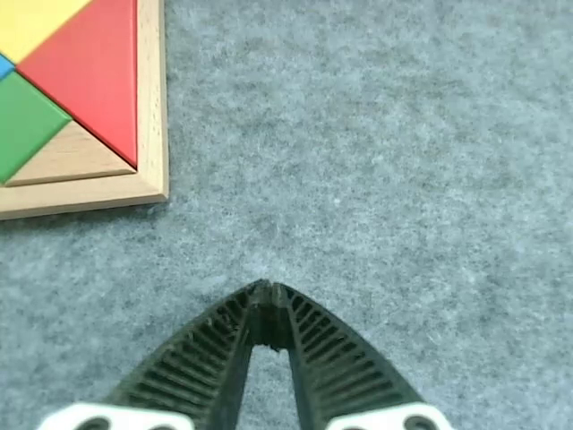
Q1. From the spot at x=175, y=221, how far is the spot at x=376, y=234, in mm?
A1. 78 millimeters

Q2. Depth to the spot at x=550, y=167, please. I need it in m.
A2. 0.164 meters

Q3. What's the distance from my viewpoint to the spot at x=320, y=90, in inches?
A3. 6.8 inches

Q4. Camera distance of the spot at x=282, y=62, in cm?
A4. 17.7 centimeters

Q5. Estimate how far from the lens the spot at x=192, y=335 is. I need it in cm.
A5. 9.9 centimeters

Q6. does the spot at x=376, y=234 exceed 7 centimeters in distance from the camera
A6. yes

